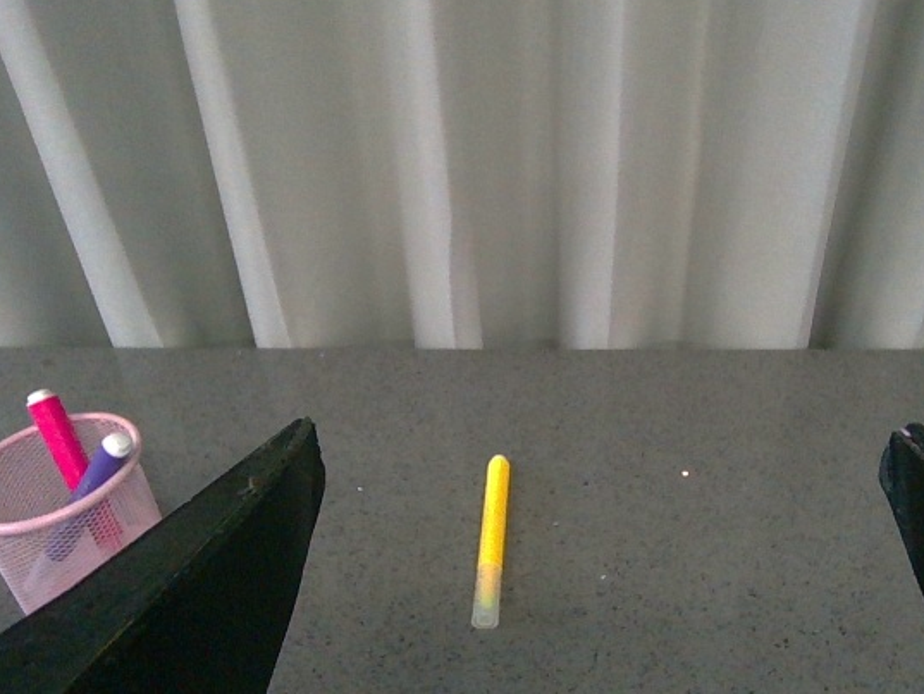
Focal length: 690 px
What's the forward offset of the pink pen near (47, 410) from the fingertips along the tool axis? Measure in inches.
approximately 9.0 inches
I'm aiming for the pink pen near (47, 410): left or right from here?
left
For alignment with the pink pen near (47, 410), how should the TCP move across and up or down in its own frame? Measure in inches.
11.5 inches left, 7.4 inches down
